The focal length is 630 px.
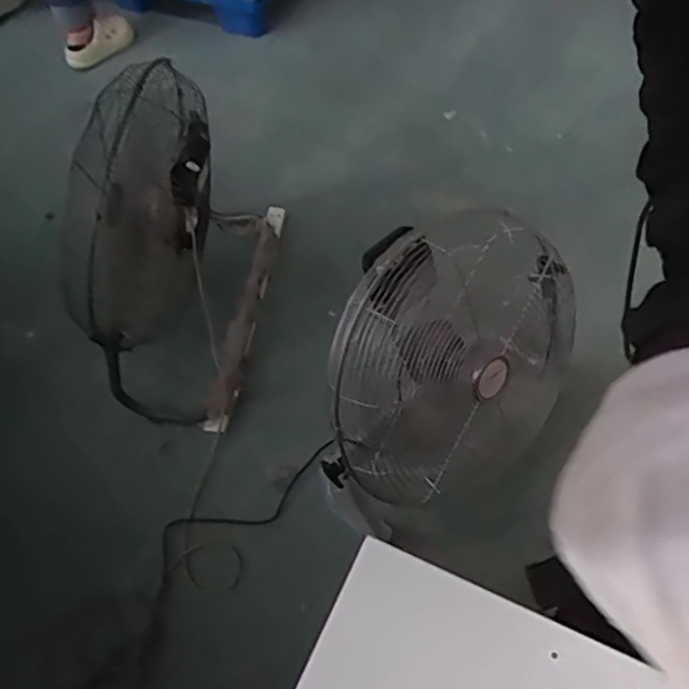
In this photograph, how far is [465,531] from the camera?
43.21 inches

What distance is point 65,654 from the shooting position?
1.008 meters

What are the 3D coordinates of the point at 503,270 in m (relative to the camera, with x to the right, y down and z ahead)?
(0.269, -0.125, 1.069)

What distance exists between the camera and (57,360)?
4.241 ft

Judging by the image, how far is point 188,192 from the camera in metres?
1.101

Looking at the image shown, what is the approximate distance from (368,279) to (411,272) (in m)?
0.082

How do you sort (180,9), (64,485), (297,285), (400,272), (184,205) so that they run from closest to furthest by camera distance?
(400,272) < (184,205) < (64,485) < (297,285) < (180,9)

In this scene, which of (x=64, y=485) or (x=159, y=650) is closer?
(x=159, y=650)

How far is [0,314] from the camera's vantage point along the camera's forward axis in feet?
4.709

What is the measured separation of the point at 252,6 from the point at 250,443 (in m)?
1.575

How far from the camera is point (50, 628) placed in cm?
101.5

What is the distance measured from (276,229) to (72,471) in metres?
0.745

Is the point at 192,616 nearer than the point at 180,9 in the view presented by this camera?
Yes

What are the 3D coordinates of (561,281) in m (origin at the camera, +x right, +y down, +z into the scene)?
(0.374, -0.108, 1.085)

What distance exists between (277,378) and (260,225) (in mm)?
449

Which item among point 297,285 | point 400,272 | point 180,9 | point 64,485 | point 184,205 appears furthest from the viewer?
point 180,9

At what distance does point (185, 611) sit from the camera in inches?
41.88

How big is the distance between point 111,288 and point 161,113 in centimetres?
32.7

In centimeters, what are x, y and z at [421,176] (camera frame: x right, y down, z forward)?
(20.8, -45.5, 171.1)

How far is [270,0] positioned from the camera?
211.7 centimetres

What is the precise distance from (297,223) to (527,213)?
580 millimetres

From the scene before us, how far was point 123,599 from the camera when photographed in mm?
1068

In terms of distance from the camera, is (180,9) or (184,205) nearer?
(184,205)
